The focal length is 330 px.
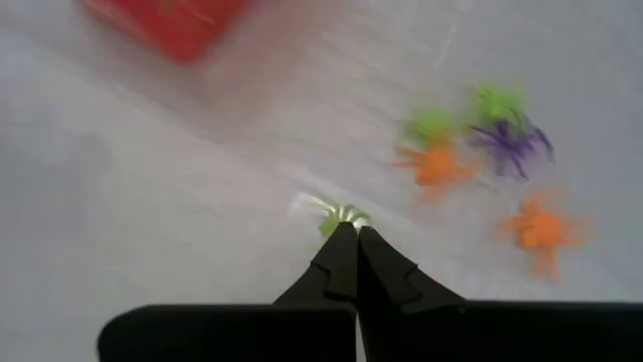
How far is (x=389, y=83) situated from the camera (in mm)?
147

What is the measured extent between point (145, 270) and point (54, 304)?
1.53 inches

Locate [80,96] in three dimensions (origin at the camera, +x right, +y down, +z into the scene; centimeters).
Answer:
(-12.6, -4.3, 16.3)

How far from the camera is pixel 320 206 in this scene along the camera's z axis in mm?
132

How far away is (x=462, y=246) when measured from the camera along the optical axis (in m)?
0.12

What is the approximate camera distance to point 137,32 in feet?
0.50

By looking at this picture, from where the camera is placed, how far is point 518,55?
0.14 metres

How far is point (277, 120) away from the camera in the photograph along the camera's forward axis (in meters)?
0.15

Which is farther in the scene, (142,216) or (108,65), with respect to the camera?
(108,65)

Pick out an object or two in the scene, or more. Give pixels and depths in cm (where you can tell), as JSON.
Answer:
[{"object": "orange spider", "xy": [435, 166], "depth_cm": 13.2}, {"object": "light green trinket", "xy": [336, 216]}, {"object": "purple spider", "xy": [512, 140], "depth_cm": 13.2}]

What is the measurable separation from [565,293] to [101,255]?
17.9 cm

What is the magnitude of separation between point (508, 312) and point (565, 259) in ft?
0.34

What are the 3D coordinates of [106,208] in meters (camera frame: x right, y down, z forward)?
(-0.097, 0.012, 0.141)

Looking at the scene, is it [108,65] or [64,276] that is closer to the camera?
[64,276]

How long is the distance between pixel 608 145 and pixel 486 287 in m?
0.08

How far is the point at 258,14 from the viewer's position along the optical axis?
0.553 feet

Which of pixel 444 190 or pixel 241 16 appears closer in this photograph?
pixel 444 190

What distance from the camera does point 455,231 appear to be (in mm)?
123
